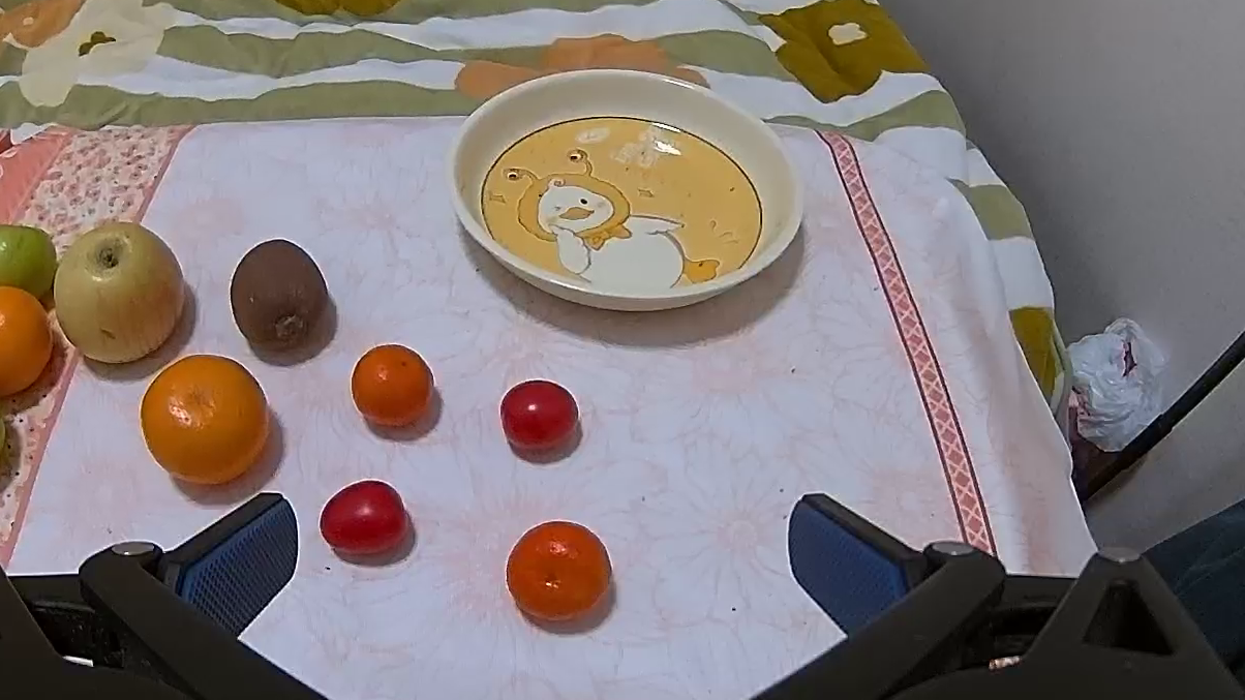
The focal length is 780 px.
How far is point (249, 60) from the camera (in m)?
0.888
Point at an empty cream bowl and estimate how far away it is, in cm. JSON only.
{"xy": [775, 180], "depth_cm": 43.4}
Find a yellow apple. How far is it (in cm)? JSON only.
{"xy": [118, 294], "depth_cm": 33.8}
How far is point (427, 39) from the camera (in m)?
0.902
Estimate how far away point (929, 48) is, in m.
1.188
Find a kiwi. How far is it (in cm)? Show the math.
Position in the image: (278, 291)
Edge pixels: (242, 332), (313, 260)
Apparent size = sqrt((313 - 242)**2 + (332 - 260)**2) = 101 px
Physical size ~ 5.0 cm
Distance = focal length * physical size / apparent size = 780 * 5.0 / 101 = 38.6 cm
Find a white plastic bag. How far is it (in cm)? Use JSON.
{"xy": [1121, 382], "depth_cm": 67.5}
